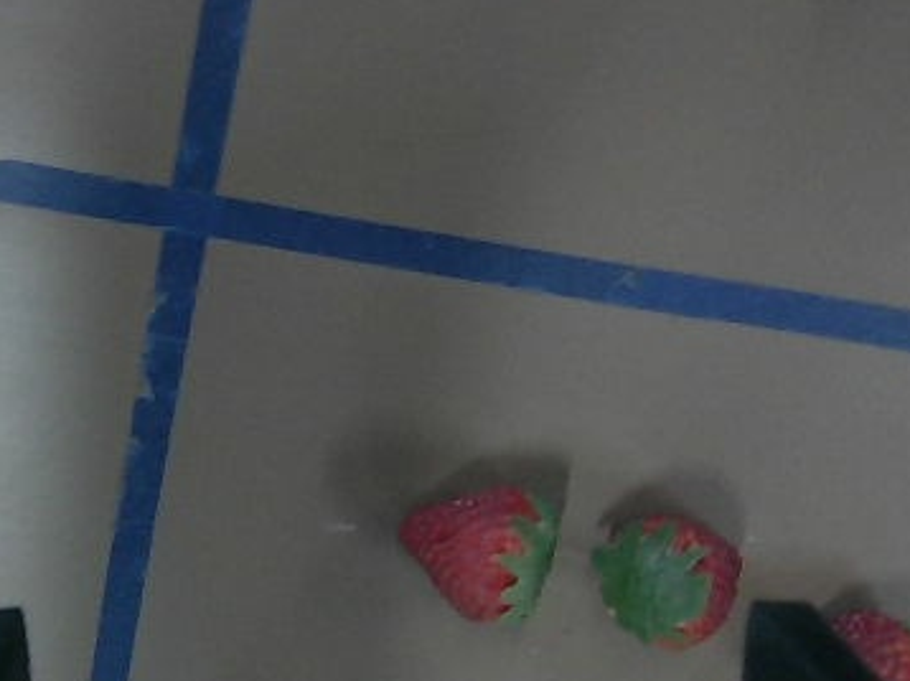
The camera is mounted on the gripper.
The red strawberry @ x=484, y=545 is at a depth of 265 millimeters.
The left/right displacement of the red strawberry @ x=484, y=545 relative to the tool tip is 28 millimeters right.
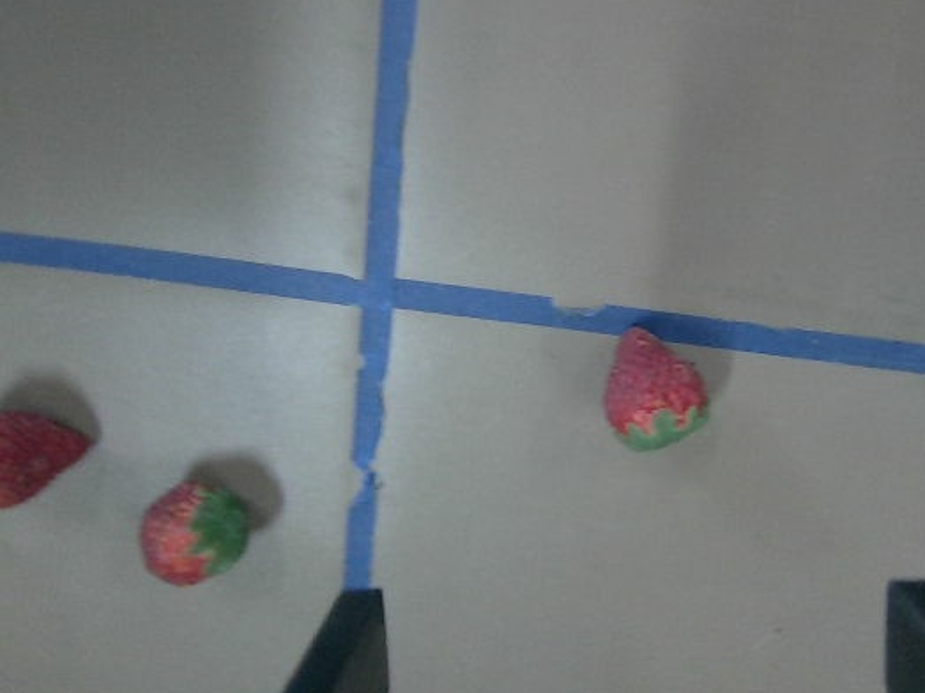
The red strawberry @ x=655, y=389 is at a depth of 235 millimeters.
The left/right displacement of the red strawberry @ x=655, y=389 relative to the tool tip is 12 millimeters right.
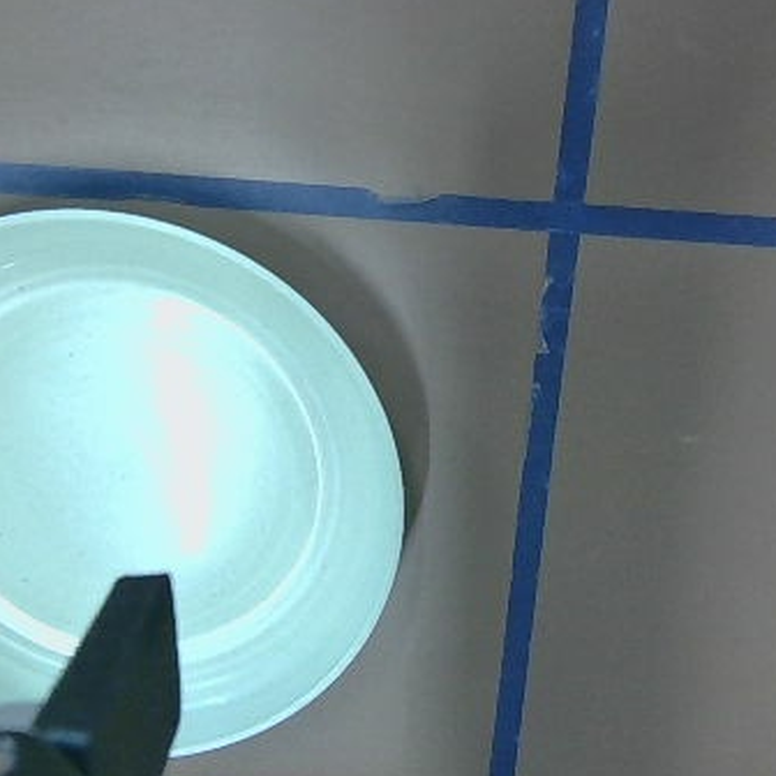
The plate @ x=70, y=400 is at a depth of 362 millimeters.
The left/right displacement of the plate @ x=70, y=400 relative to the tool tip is 133 millimeters left.
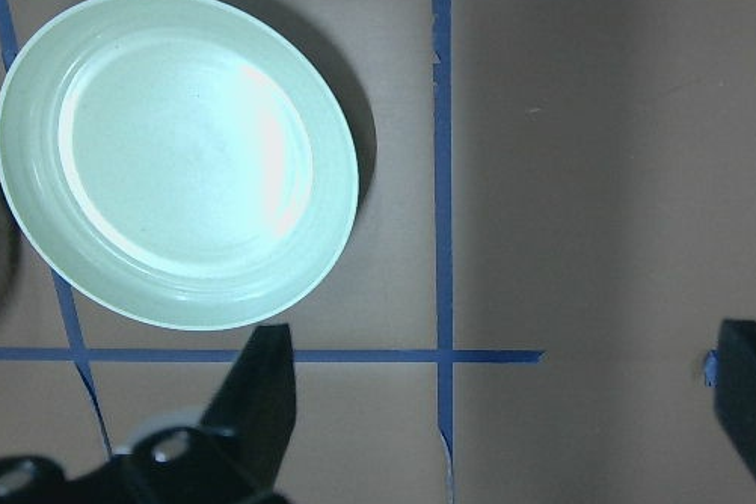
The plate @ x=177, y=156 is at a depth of 399 millimeters.
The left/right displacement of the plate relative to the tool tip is 173 millimeters left.
